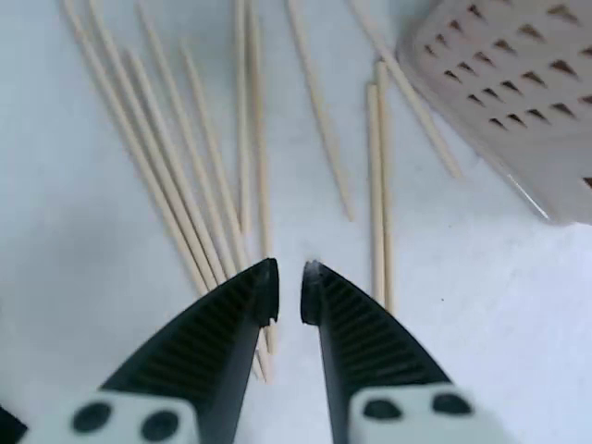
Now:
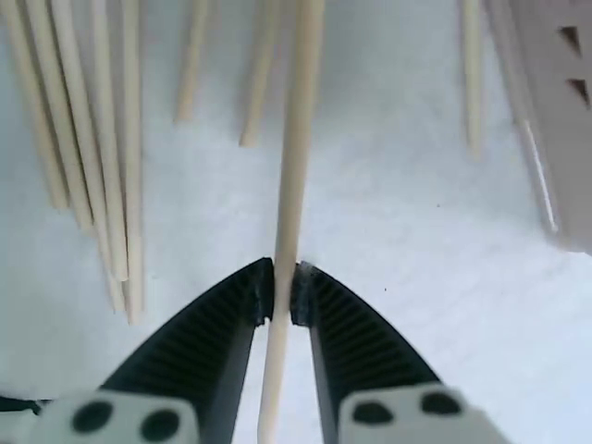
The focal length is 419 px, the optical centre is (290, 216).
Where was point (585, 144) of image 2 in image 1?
[519, 154]
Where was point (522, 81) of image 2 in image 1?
[467, 130]
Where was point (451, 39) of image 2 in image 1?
[412, 122]
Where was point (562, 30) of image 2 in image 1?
[469, 99]
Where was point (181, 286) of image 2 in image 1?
[294, 346]
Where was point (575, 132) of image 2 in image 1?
[511, 149]
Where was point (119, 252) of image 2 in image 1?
hidden
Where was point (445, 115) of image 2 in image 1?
[429, 167]
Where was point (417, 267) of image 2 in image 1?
[458, 277]
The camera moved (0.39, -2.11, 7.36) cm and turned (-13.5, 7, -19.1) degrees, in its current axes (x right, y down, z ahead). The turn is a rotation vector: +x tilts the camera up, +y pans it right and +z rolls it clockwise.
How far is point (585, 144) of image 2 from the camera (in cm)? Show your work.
In image 1: (519, 154)
Lens distortion: small
Without the rotation = (519, 154) rotated by (13.5, -7, 19.1) degrees = (488, 128)
Disparity in x = 488 - 585 = -97 px
Pixels from centre = 488 - 290 = 198 px
Depth = (focal length · move right - pixels from centre · move ahead) / disparity = (419 · 0.39 - 198 · 7.36) / (-97) = (163.41 - 1457.28) / (-97) = -1293.87 / (-97) = 13.3 cm
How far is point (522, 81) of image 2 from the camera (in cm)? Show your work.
In image 1: (467, 130)
Lens distortion: small
Without the rotation = (467, 130) rotated by (13.5, -7, 19.1) degrees = (453, 86)
Disparity in x = 453 - 522 = -69 px
Pixels from centre = 453 - 290 = 163 px
Depth = (focal length · move right - pixels from centre · move ahead) / disparity = (419 · 0.39 - 163 · 7.36) / (-69) = (163.41 - 1199.68) / (-69) = -1036.27 / (-69) = 15.0 cm
